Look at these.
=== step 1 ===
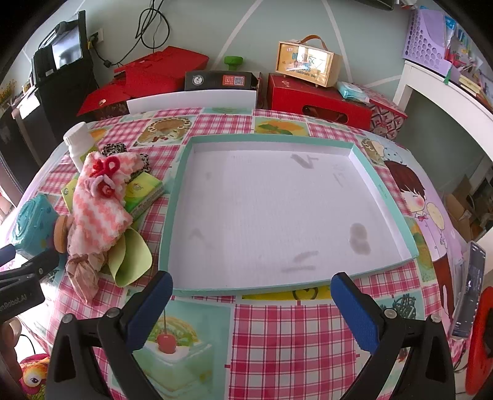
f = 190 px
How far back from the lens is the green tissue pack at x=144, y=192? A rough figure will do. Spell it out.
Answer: eight inches
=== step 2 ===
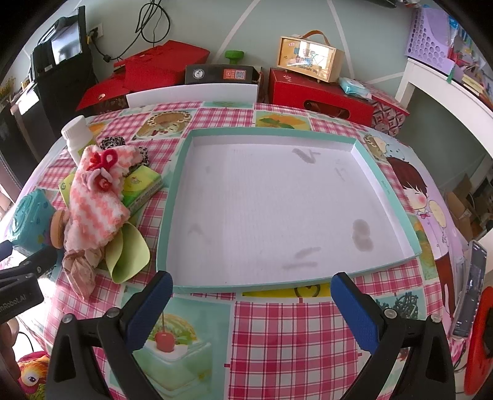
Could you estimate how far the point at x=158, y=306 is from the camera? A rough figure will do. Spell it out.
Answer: three inches
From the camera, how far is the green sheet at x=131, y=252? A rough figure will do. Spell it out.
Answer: six inches
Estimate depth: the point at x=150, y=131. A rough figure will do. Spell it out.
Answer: thirteen inches
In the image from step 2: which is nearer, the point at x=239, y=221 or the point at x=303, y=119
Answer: the point at x=239, y=221
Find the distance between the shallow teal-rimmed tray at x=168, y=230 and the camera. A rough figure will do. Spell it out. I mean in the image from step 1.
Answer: seven inches
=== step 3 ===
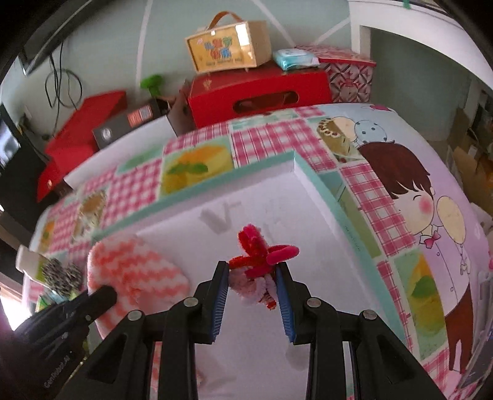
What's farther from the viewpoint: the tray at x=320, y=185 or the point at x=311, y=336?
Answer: the tray at x=320, y=185
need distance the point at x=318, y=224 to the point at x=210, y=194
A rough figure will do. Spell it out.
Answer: five inches
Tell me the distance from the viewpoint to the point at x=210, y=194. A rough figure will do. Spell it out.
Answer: eight inches
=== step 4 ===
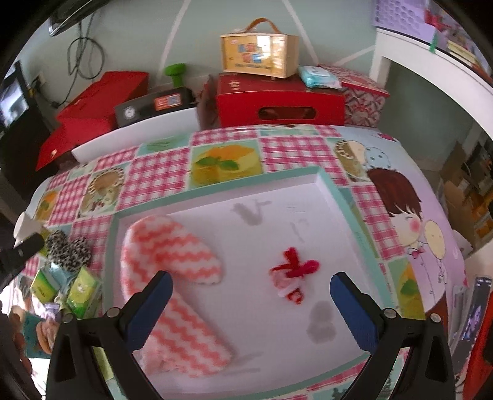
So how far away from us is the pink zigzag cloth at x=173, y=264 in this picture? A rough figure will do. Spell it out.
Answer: seven inches
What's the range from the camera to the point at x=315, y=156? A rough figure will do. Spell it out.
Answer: eleven inches
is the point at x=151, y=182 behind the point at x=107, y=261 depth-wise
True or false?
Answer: true
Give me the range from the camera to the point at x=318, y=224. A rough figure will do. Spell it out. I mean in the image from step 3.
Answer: seven inches
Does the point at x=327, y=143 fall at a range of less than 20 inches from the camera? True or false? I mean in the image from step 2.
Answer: true
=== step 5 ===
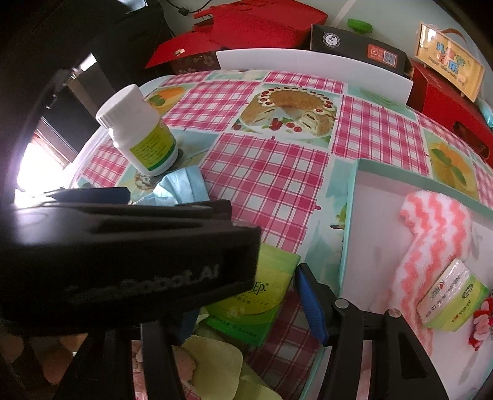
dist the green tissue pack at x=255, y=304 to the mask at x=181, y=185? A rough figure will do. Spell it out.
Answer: five inches
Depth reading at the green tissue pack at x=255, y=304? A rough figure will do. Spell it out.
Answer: four inches
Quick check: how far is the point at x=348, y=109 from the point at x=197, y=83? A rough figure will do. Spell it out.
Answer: ten inches
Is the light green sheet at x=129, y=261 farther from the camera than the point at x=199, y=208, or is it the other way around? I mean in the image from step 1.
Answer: the point at x=199, y=208
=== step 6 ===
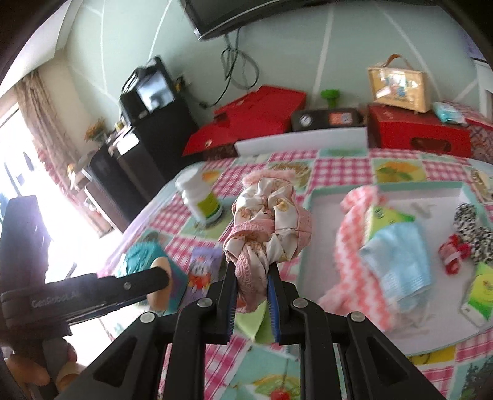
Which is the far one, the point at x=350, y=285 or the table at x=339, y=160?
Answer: the table at x=339, y=160
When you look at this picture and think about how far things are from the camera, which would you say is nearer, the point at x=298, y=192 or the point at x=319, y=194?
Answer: the point at x=319, y=194
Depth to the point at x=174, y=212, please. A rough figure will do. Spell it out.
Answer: eighteen inches
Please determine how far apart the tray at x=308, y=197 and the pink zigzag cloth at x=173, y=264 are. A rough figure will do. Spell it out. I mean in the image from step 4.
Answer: seven inches
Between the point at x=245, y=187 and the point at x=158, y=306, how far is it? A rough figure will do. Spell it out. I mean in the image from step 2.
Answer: seven inches
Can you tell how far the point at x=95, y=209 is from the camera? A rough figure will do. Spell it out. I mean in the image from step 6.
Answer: fifty-seven inches
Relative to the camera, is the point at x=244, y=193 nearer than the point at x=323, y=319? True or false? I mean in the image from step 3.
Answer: false
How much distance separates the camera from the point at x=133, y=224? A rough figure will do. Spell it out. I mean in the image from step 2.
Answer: eight inches
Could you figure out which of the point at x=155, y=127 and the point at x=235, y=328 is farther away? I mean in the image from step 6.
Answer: the point at x=155, y=127
